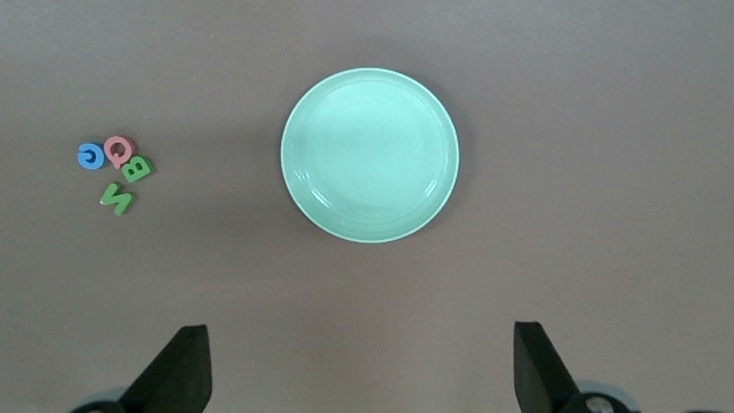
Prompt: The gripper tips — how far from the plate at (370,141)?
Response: 433 millimeters

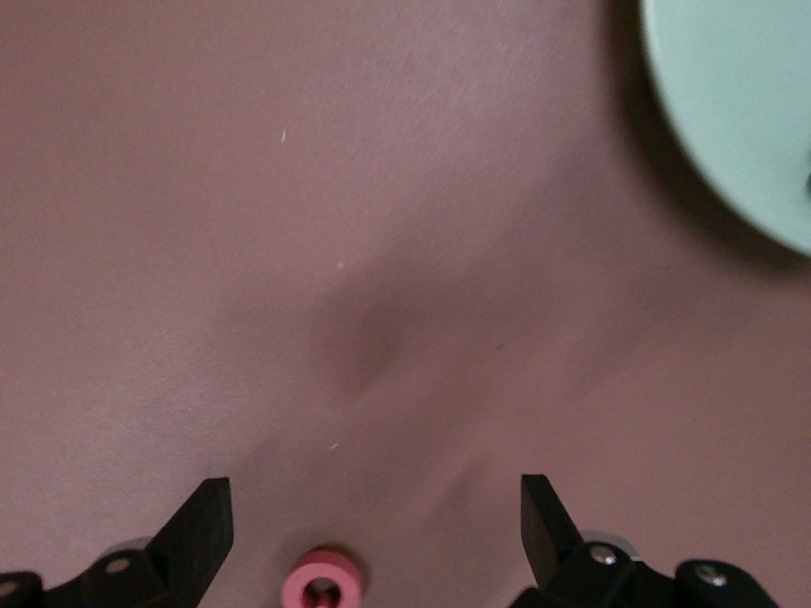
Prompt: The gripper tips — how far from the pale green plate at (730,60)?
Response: 199 millimeters

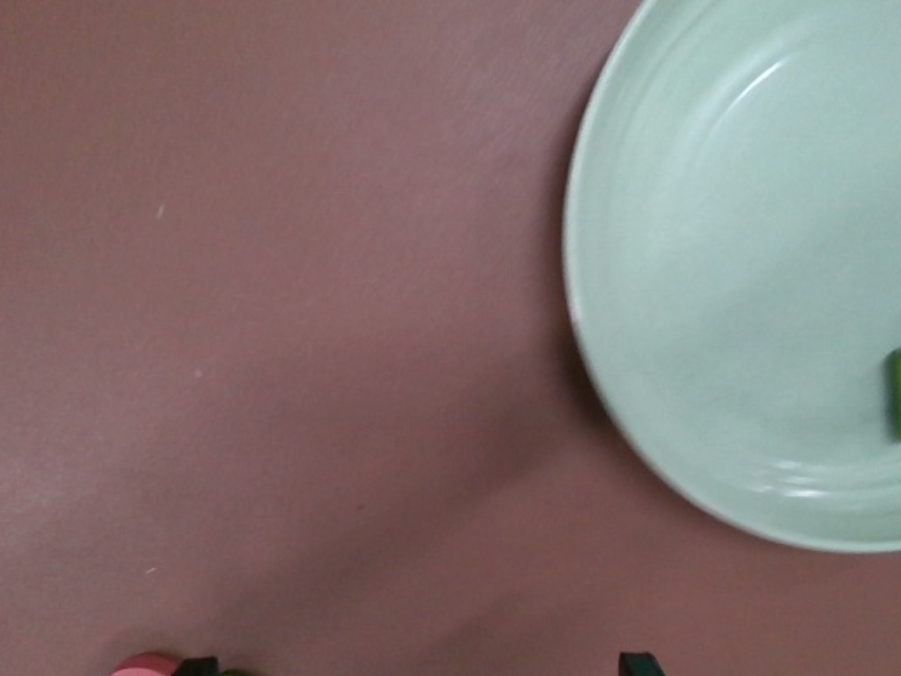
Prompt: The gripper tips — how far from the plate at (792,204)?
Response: 179 millimeters

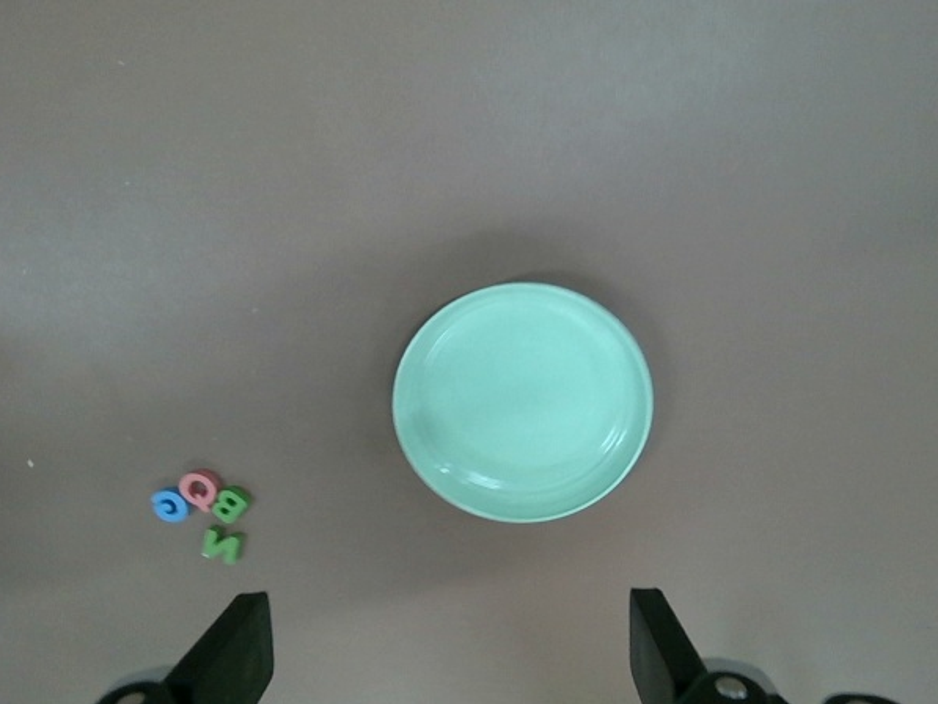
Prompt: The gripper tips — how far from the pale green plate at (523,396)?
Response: 329 millimeters

